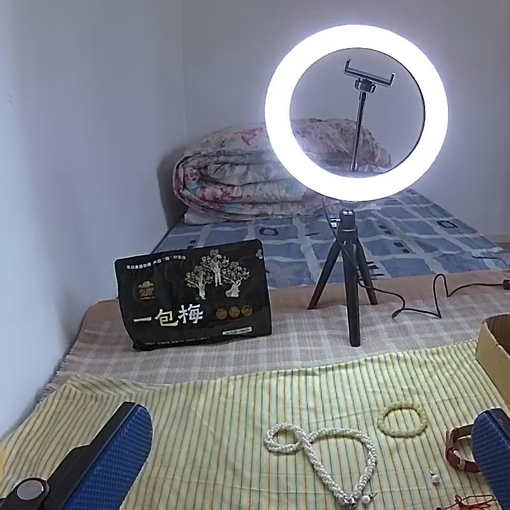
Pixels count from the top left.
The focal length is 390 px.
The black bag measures 15 centimeters across.
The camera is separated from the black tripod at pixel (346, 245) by 60 centimeters.
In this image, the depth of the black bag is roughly 59 centimeters.
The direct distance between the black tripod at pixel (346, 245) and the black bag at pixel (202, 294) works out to 23 centimeters.
